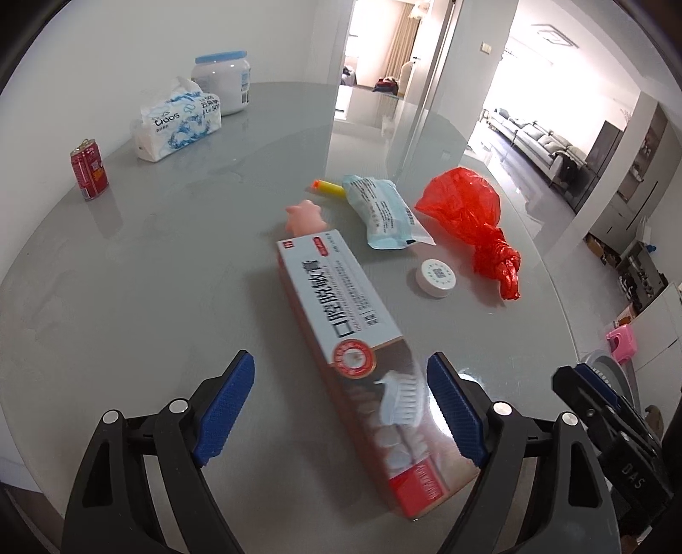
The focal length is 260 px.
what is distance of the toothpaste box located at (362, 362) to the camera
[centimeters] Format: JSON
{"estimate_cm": 14.9}
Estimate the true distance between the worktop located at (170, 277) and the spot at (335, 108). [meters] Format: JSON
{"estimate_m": 0.625}
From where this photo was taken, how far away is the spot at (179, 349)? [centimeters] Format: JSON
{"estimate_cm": 16.8}
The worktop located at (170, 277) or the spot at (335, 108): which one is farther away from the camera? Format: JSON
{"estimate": "spot at (335, 108)"}
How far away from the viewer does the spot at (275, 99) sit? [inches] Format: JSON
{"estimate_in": 23.3}
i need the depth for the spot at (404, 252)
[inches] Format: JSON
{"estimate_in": 10.7}
